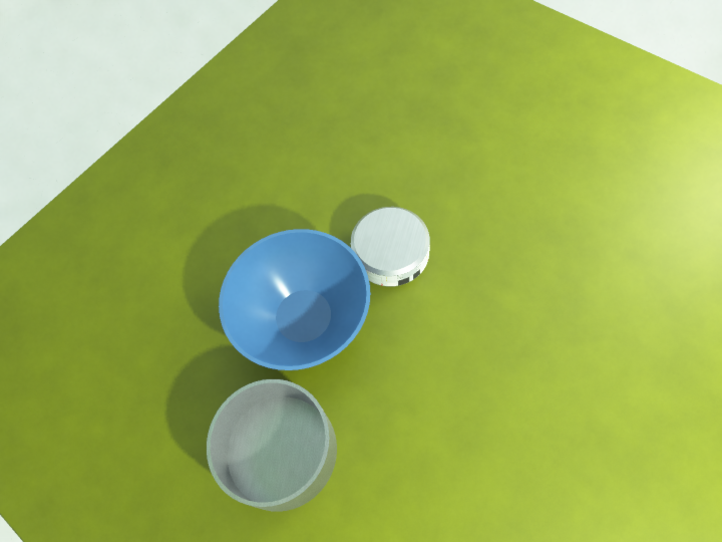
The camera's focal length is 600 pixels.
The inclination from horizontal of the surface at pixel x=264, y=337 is 46 degrees.
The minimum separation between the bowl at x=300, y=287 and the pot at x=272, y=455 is 0.9 cm.
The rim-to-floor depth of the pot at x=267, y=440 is 5.2 cm.
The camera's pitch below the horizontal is 64 degrees.
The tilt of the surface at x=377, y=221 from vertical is 90 degrees.
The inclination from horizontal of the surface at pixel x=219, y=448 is 90 degrees.
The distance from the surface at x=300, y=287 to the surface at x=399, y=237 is 12.2 cm.
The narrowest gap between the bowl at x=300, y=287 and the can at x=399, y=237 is 1.3 cm.
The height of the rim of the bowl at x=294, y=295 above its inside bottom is 5.4 cm.
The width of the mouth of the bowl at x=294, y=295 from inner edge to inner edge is 14.5 cm.
